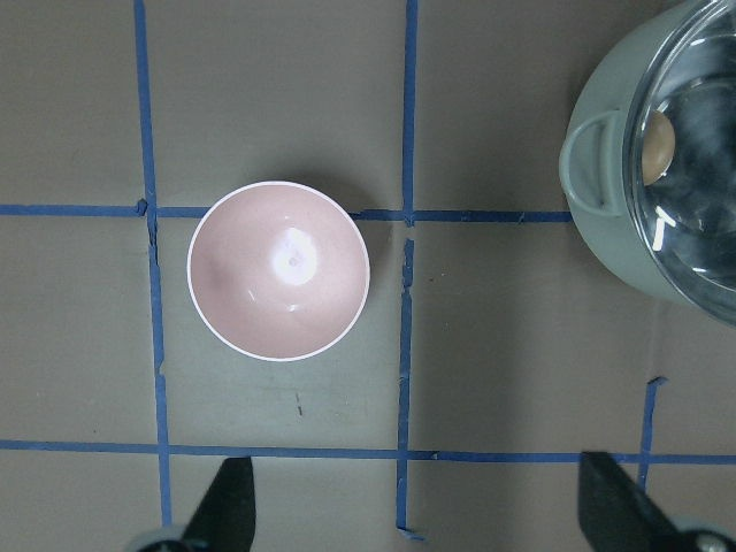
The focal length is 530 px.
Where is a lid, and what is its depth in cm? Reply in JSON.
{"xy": [681, 135], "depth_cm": 44.2}
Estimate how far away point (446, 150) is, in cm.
47.9
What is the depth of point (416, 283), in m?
0.50
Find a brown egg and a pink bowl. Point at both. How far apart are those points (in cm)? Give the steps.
Brown egg: at (658, 152), depth ≈ 40.3 cm
Pink bowl: at (280, 269), depth ≈ 49.5 cm
Gap in the image plane ≈ 31.6 cm
Depth gap = 49.5 − 40.3 = 9.2 cm
Distance = √(gap in the image plane² + depth gap²) = √(31.6² + 9.2²) = 32.9 cm
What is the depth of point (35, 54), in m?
0.47
